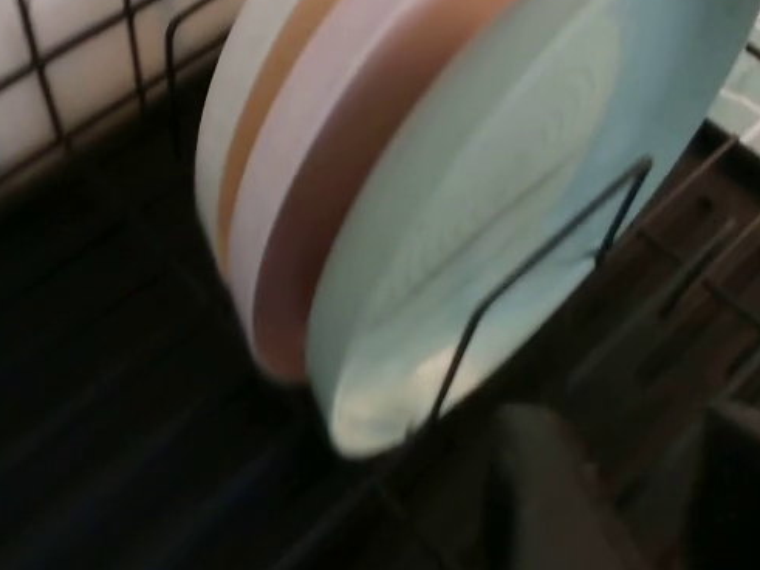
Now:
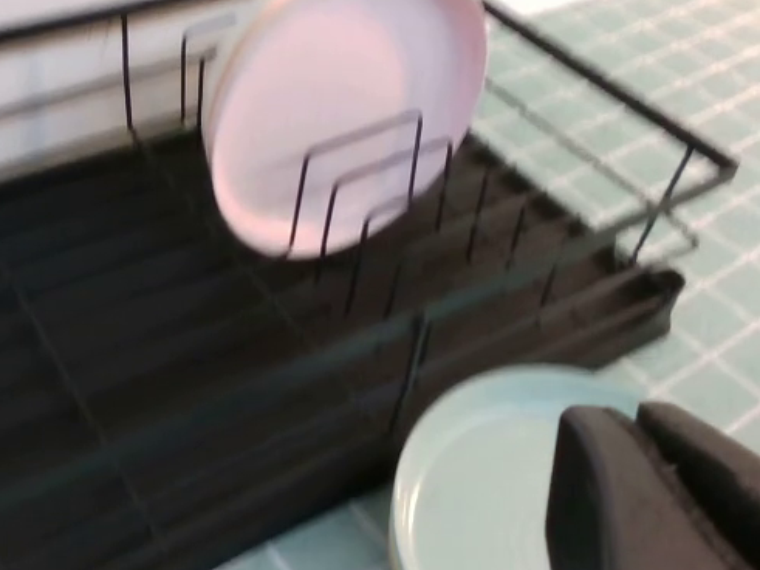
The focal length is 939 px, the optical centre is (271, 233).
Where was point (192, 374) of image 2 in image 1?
out of view
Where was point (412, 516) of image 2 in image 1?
out of view
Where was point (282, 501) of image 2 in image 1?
out of view
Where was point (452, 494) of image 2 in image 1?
out of view
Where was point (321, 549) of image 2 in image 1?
out of view
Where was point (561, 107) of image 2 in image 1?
out of view
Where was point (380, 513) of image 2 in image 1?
out of view
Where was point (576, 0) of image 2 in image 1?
out of view
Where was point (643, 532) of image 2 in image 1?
on the gripper
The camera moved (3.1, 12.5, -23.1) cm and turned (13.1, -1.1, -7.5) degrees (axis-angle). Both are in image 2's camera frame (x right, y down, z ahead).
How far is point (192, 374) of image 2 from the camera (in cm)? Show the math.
Match in image 1: out of view, so can't triangulate
Estimated depth ~ 52.8 cm
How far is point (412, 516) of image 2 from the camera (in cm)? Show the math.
Match in image 1: out of view, so can't triangulate
Estimated depth ~ 44.1 cm
